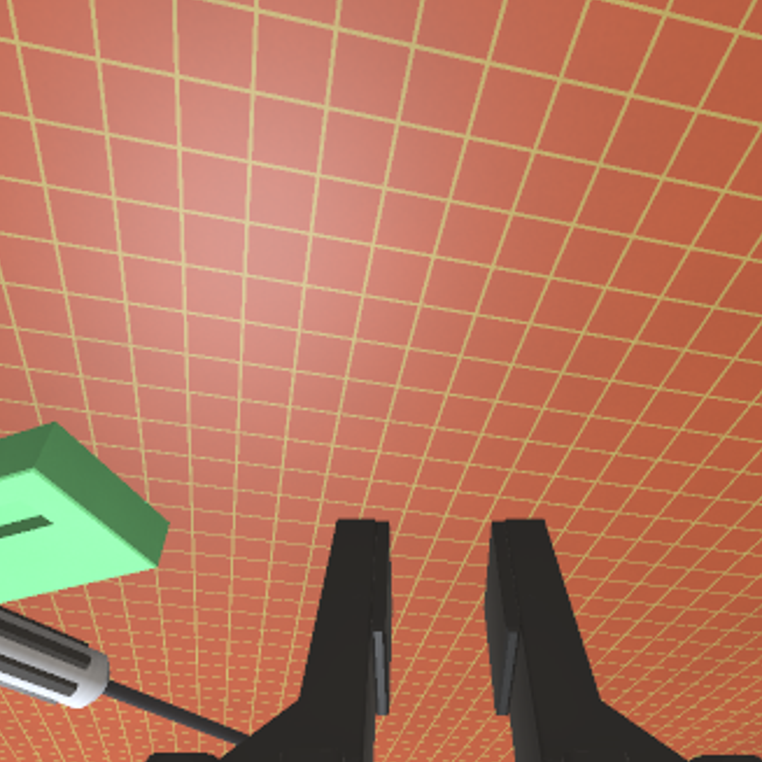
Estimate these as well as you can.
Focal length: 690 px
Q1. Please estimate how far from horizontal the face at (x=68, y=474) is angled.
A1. about 90 deg

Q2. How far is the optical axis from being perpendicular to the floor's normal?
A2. about 46 deg

